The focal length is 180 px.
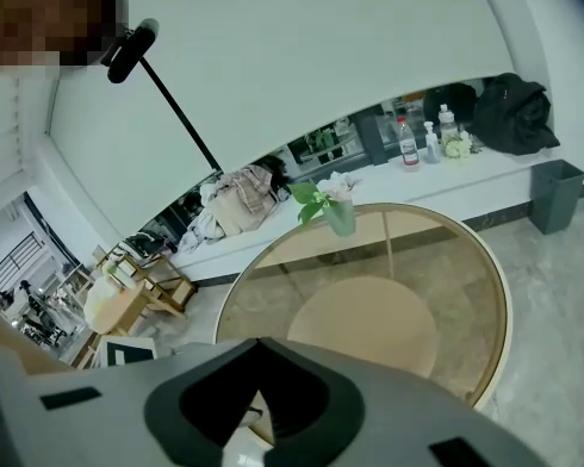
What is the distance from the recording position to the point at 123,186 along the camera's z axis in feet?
3.85

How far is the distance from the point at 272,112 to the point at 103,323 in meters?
1.86

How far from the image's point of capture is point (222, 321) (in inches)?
15.97

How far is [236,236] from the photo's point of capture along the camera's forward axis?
102.5 centimetres

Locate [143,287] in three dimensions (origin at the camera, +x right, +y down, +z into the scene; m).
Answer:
(-1.021, 0.366, 0.955)

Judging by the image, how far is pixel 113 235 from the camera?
154.0cm

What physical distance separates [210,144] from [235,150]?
0.531 feet

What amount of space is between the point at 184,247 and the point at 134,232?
0.96 m

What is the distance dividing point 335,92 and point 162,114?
96.9 cm

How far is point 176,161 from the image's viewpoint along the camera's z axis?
1001 mm

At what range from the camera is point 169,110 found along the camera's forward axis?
0.81 meters

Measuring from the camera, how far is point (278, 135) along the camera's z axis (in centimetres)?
86.3

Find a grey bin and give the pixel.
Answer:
(555, 194)

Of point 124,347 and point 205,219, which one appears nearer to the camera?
point 124,347

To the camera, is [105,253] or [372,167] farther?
[105,253]

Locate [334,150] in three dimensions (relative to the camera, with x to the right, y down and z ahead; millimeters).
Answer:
(279, -528, 1126)

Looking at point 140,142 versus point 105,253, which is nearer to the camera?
point 140,142

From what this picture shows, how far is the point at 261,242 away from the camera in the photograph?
101.8 centimetres
